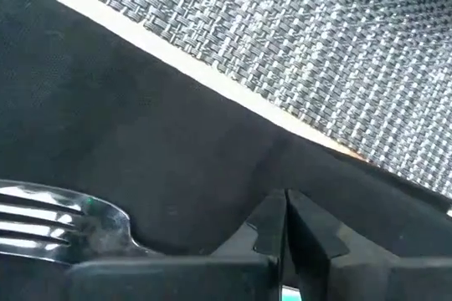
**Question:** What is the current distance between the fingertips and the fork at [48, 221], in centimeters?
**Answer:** About 9.6 centimeters

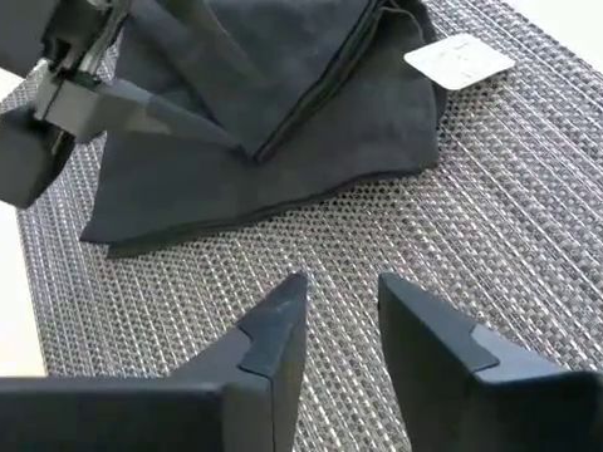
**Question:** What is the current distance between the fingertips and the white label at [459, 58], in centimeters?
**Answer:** About 17.2 centimeters

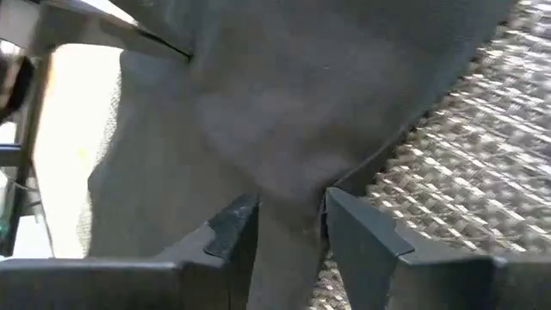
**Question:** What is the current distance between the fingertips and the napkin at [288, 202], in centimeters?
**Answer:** About 2.2 centimeters

